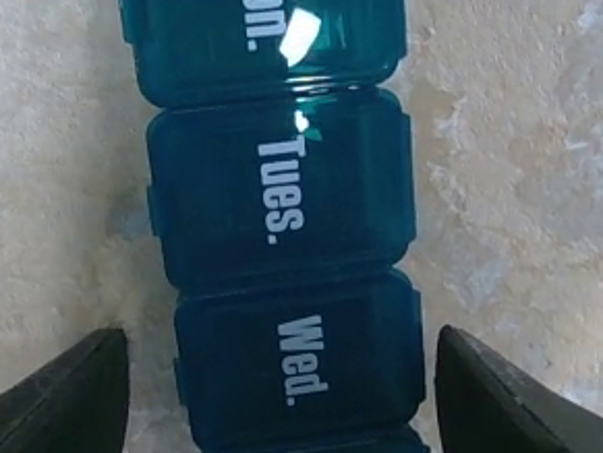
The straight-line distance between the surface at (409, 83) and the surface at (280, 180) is 39 mm.
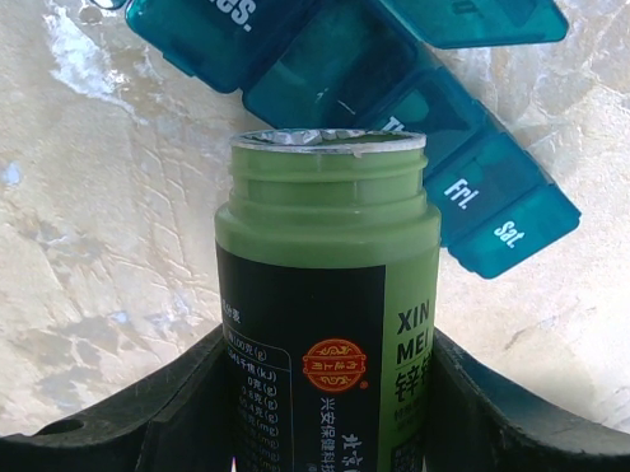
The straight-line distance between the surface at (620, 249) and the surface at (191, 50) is 194 mm.
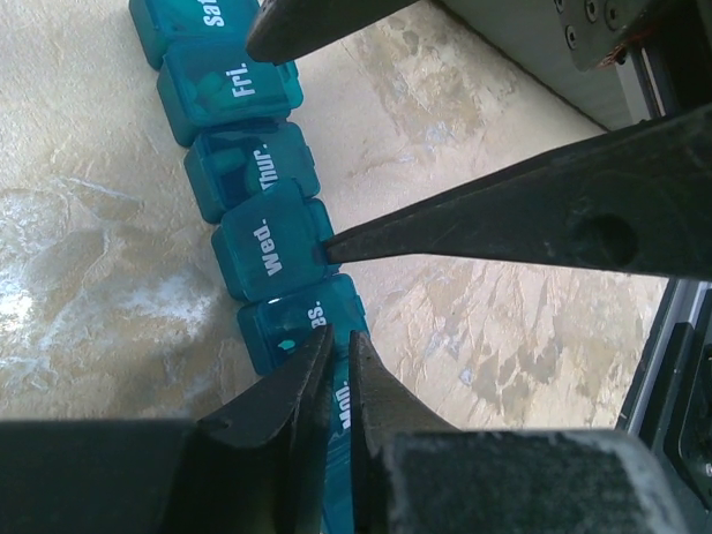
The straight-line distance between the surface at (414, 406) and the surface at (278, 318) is 71 mm.
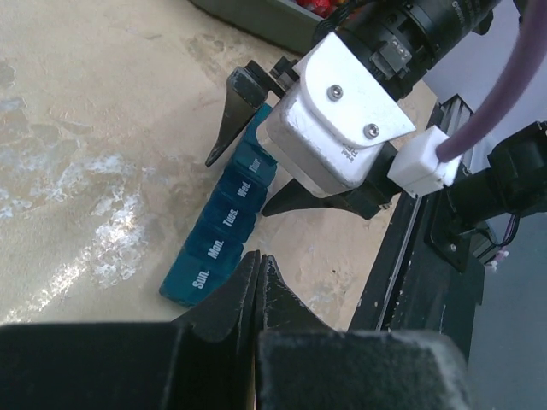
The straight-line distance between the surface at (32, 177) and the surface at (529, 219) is 723 mm.
